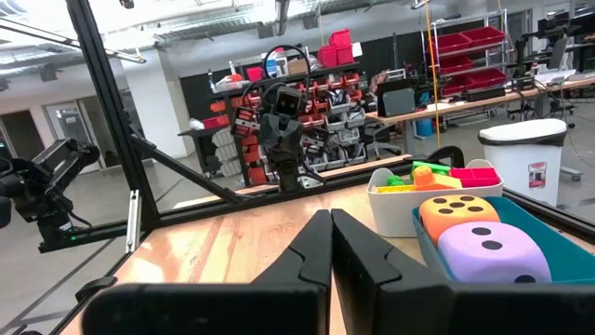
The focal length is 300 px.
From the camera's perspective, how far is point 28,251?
3185 mm

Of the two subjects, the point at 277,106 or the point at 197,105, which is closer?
the point at 277,106

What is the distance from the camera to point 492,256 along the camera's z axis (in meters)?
0.27

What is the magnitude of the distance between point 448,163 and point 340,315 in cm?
58.1

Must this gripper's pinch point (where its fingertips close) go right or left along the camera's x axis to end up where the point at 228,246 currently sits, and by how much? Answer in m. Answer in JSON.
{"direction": "left", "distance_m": 0.148}

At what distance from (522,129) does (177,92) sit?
4954 mm

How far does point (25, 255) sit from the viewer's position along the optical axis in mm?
3091

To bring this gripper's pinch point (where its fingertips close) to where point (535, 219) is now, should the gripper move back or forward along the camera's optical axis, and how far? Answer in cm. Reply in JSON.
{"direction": "forward", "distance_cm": 22.6}

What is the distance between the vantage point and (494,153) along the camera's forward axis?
1.92 metres

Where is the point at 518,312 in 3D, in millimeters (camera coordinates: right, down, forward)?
(25, 16, 34)

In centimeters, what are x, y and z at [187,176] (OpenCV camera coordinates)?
(-27.1, 1.7, 72.8)

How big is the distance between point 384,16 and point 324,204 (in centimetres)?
519.6

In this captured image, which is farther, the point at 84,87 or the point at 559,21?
the point at 84,87

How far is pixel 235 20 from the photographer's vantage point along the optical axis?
16.150 feet

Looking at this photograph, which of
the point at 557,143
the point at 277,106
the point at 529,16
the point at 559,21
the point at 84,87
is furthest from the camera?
the point at 84,87

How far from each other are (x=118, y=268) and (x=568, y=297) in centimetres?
69.1

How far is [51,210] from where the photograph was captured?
729 mm

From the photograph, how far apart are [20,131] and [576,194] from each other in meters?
7.01

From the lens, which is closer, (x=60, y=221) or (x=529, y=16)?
(x=60, y=221)

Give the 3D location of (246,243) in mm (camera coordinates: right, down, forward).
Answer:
(-99, 142, 575)

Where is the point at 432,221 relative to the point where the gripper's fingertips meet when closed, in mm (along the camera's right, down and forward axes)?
(152, 45, 252)

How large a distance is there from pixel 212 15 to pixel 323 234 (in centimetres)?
559.1

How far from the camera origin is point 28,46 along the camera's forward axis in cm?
424.3

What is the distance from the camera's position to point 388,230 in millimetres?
500

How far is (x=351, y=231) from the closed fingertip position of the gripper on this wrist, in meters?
0.03

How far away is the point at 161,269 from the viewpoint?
0.54m

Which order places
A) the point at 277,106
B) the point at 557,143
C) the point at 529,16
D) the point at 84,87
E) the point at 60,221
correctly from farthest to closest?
the point at 84,87, the point at 529,16, the point at 557,143, the point at 60,221, the point at 277,106
